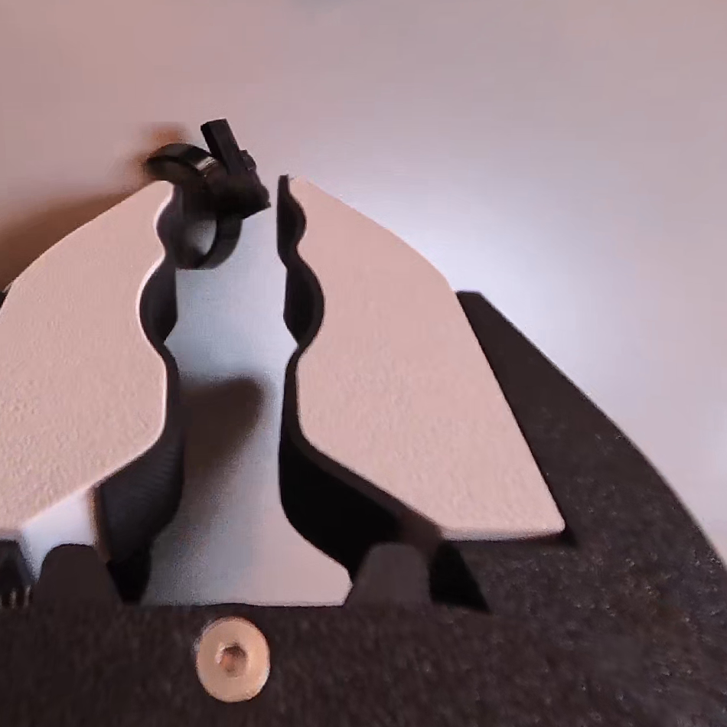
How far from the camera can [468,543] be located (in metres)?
0.07

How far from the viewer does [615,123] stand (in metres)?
0.23

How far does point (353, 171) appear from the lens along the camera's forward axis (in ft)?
0.55

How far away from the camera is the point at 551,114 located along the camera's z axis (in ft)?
0.69

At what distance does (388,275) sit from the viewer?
10.1cm

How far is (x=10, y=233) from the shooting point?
11.8 centimetres

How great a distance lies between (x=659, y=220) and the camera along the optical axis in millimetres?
238

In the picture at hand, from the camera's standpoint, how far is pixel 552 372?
0.296 feet

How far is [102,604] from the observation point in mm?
59
